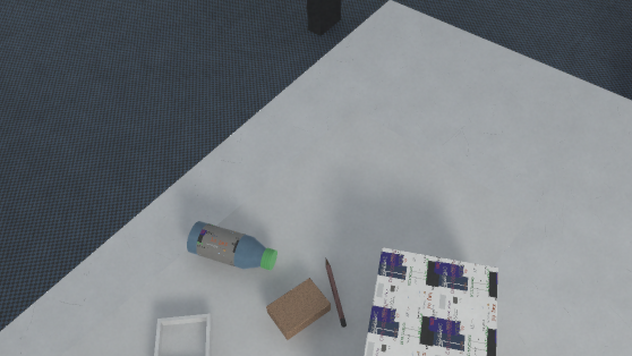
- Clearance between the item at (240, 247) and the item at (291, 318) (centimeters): 4.3 centimeters
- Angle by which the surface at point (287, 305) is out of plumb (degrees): 90 degrees
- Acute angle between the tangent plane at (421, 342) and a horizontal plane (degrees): 0 degrees
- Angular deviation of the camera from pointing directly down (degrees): 38 degrees
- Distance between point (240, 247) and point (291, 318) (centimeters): 12.1 centimeters
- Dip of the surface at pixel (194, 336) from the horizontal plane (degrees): 0 degrees
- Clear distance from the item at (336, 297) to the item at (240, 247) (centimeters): 7.1 centimeters
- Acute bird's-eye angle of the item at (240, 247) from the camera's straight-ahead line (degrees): 69 degrees
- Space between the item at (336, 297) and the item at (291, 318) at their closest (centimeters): 0.8 centimeters
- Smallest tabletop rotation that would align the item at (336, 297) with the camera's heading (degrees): 11 degrees
